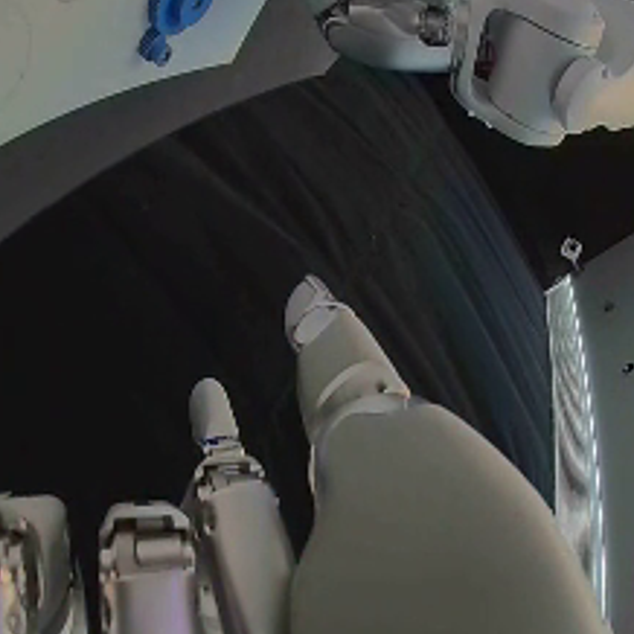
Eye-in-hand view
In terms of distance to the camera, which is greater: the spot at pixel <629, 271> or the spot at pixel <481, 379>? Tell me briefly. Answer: I think the spot at pixel <629, 271>.
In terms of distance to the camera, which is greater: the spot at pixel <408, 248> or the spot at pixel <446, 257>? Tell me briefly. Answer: I think the spot at pixel <446, 257>.
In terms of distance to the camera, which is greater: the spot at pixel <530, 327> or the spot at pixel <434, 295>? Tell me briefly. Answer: I think the spot at pixel <530, 327>.
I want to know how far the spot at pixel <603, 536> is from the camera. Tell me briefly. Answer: The spot at pixel <603, 536> sits about 1.23 m away.
